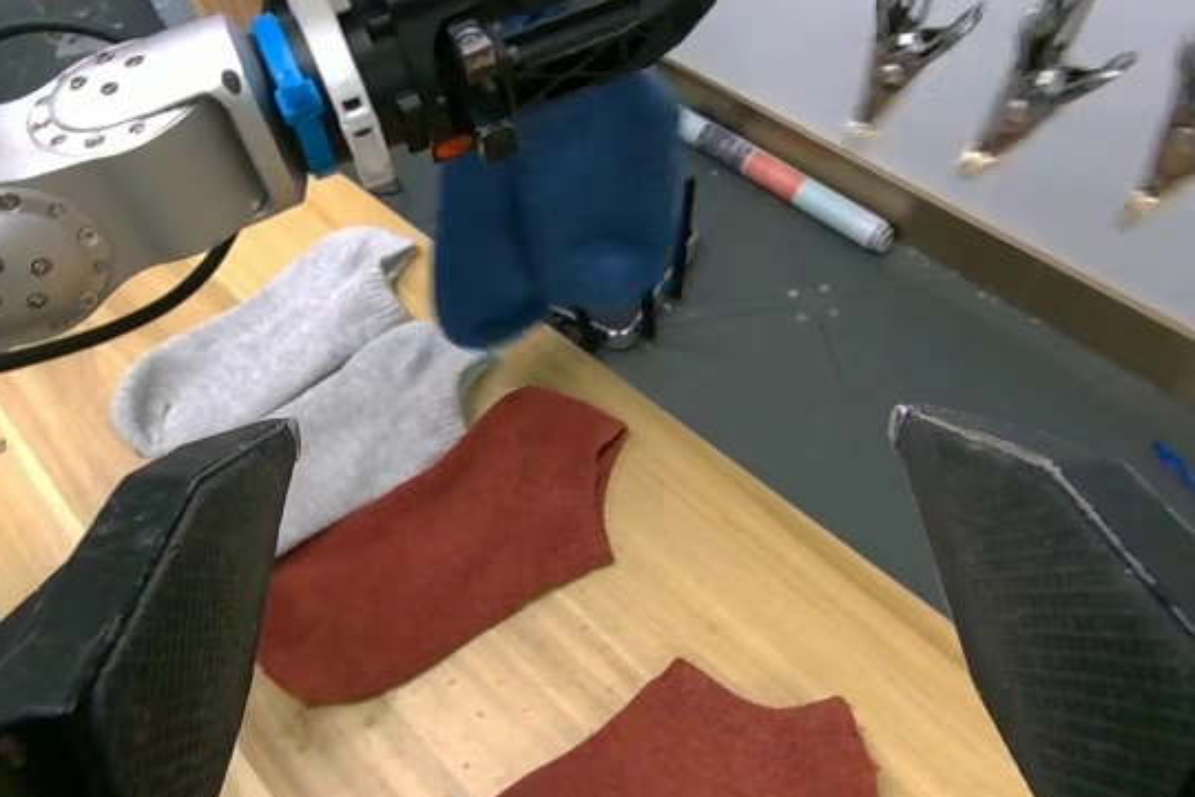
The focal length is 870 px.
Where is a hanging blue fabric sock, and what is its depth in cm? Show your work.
Pixel: (545, 209)
Edges: (436, 235), (681, 186)
Apparent size = sqrt((681 - 436)^2 + (235 - 186)^2) = 250 px
True size: about 10.7 cm
Distance = focal length * true size / apparent size = 870 * 10.7 / 250 = 37.2 cm
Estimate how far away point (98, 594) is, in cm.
6.5
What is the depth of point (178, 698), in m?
0.070
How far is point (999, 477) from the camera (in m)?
0.081
